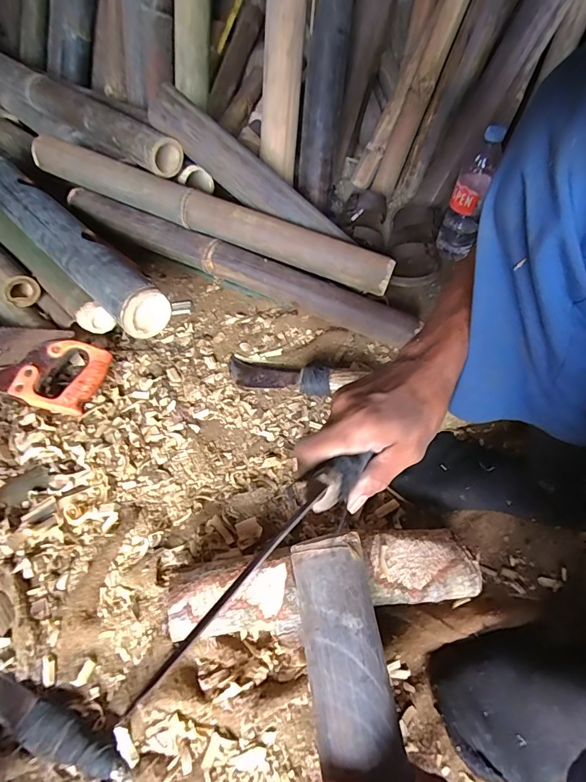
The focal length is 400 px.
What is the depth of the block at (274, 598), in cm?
44.1
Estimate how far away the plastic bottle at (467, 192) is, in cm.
75.8
